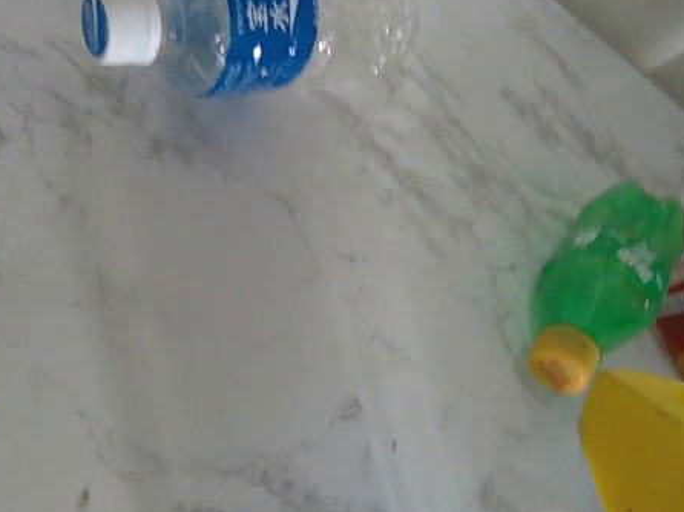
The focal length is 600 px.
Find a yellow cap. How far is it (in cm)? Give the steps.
Location: (563, 359)
Edges: (550, 386), (578, 330)
Apparent span = sqrt((578 - 550)^2 + (386 - 330)^2) = 63 px
Real span ≈ 3.2 cm
Depth = focal length * real span / apparent span = 600 * 3.2 / 63 = 30.5 cm
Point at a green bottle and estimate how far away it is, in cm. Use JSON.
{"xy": [601, 288], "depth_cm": 31.4}
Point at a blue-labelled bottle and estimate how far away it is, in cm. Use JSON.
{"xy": [236, 20], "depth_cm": 23.1}
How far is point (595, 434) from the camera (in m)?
0.09
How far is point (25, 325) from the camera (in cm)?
20.4
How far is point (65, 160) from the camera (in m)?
0.23
